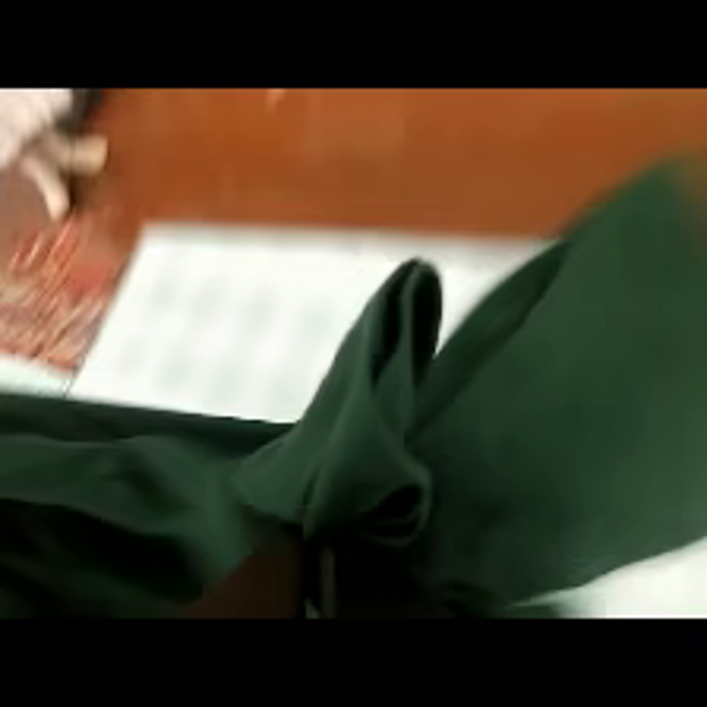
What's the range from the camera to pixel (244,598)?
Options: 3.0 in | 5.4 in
5.4 in
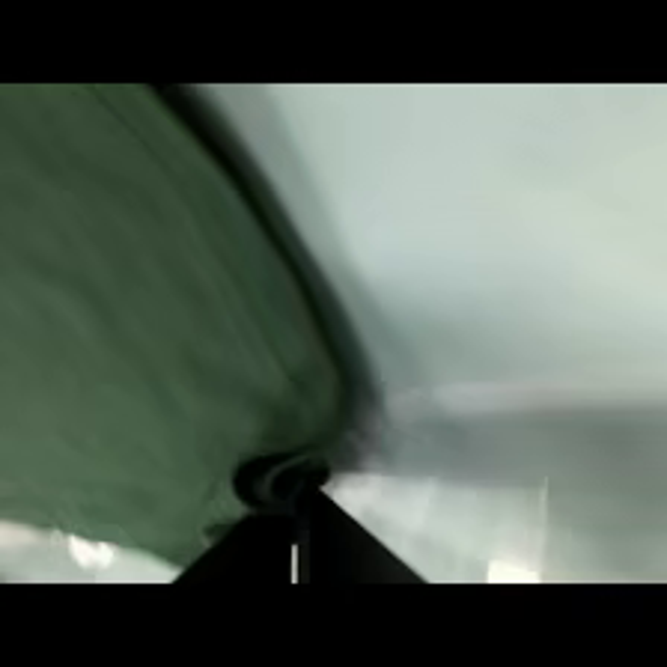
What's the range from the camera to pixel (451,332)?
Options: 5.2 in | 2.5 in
5.2 in
